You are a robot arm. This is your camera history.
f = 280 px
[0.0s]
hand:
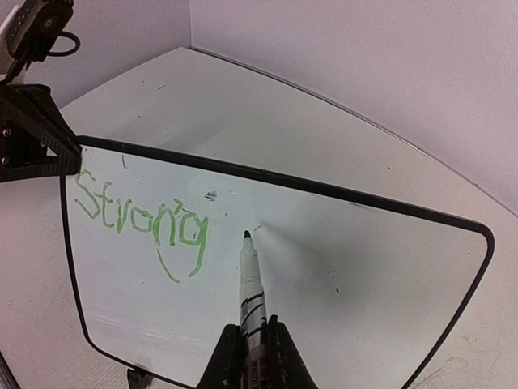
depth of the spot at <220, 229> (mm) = 156
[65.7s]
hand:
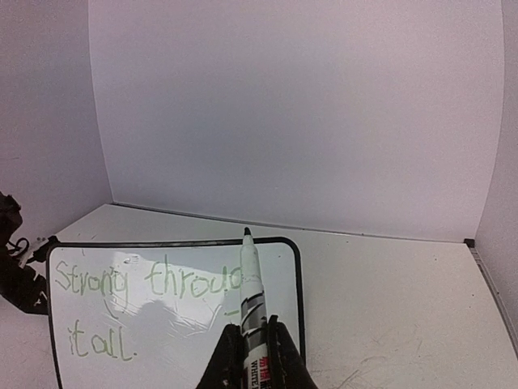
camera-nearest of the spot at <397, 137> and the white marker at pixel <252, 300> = white marker at pixel <252, 300>
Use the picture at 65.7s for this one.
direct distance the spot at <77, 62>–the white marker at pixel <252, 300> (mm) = 966
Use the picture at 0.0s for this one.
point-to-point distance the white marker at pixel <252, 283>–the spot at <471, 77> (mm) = 522
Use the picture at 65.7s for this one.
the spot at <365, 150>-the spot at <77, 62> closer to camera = spot at <365, 150>
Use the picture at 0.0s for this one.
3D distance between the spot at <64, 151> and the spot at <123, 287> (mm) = 106
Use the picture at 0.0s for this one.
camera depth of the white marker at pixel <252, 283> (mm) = 108
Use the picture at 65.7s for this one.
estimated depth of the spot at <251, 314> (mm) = 96
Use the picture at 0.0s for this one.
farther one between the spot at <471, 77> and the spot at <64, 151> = spot at <471, 77>
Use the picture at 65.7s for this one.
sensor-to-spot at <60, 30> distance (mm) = 619
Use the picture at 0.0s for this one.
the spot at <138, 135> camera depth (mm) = 461
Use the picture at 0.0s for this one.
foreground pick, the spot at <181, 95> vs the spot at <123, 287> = spot at <123, 287>
